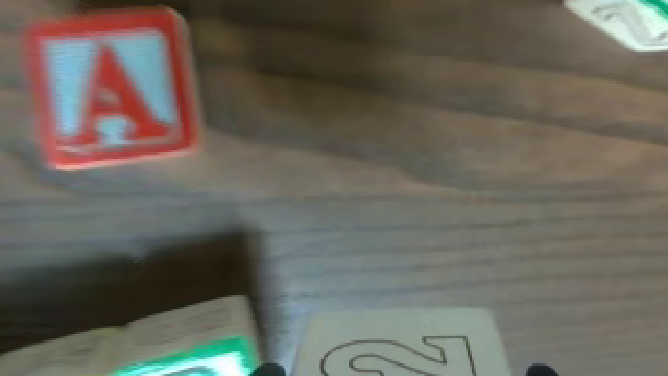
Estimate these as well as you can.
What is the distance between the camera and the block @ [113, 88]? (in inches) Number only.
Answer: 5.4
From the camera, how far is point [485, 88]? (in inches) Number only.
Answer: 7.1
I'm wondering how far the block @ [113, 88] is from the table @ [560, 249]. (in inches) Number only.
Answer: 4.9
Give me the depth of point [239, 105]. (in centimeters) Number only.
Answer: 17.1
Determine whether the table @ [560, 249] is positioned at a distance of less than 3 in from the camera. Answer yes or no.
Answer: No.
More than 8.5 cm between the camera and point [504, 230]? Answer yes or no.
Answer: Yes.
